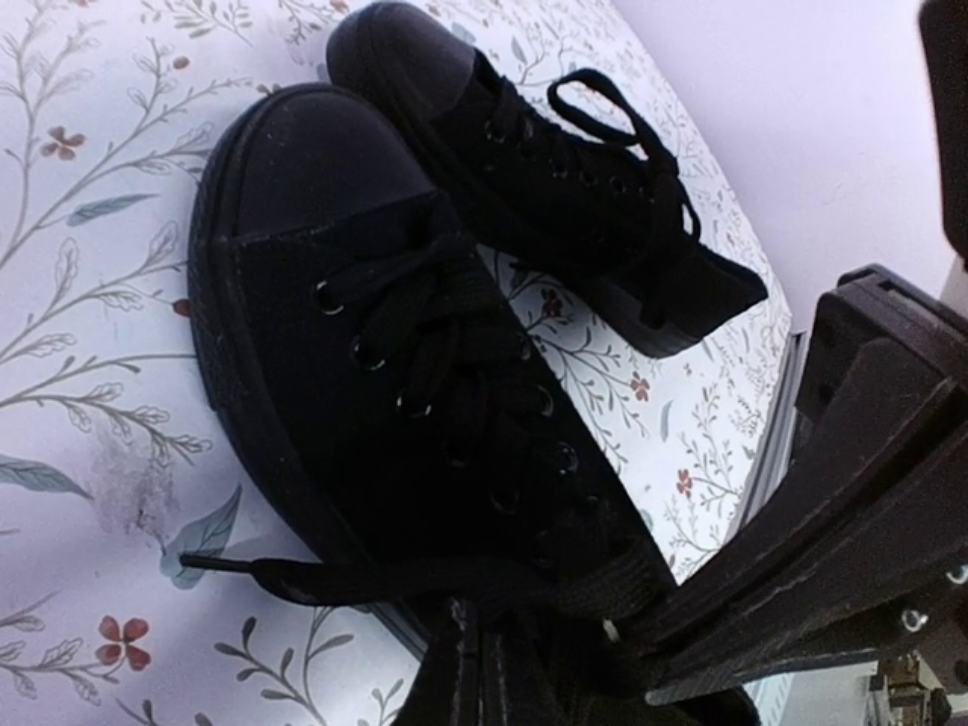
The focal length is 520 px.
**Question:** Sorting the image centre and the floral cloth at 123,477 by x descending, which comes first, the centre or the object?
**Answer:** The centre

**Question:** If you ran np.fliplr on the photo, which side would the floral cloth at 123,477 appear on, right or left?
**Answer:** Right

